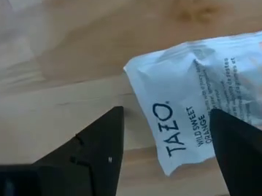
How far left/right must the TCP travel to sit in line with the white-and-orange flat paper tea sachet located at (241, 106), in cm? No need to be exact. About 3 centimetres to the right, I think.
